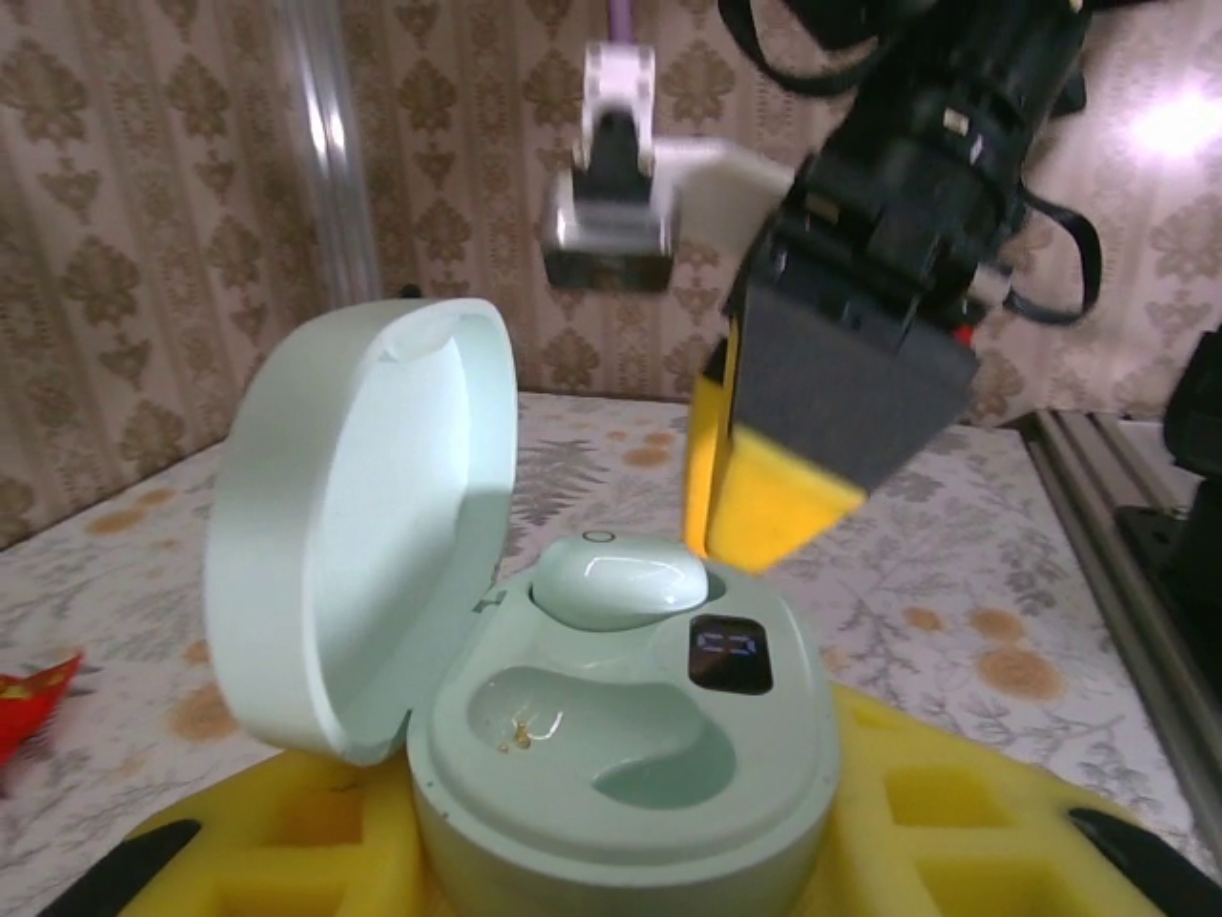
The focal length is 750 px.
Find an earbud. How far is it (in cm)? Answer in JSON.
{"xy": [600, 581], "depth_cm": 8.5}
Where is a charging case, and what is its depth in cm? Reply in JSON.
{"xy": [596, 774], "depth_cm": 6.3}
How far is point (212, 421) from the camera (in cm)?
70.5
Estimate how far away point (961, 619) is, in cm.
41.3
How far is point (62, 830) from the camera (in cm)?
30.5
